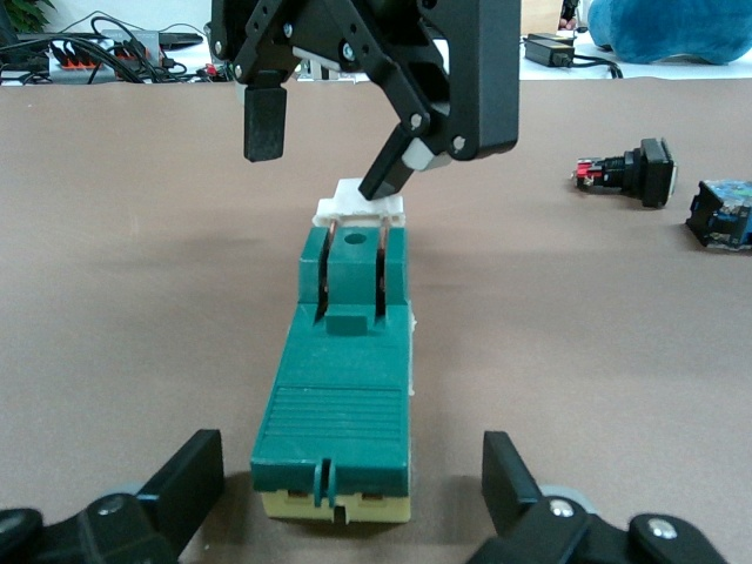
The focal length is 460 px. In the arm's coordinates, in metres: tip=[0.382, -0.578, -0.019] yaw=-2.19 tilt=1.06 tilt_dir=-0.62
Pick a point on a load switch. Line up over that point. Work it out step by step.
Load switch: pixel (338, 388)
Going straight down, the gripper lands at: (351, 459)
Error right in the picture ≈ -0.002 m
Error up in the picture ≈ -0.003 m
Picture right, in the arm's axes = (cos(yaw), sin(yaw)) = (cos(-2.19), sin(-2.19)) = (-0.580, -0.814)
Picture up, in the arm's axes = (-sin(yaw), cos(yaw)) = (0.814, -0.580)
Move = error right × picture right + error up × picture up = -0.002 × (-0.580, -0.814) + (-0.003) × (0.814, -0.580) = (-0.001, 0.003) m
Target = tip + move = (0.382, -0.578) + (-0.001, 0.003) = (0.381, -0.575) m
Length of the move = √((-0.001)² + 0.003²) = 0.003 m
Already lined up (within 0.02 m)? 0.003 < 0.02, so yes
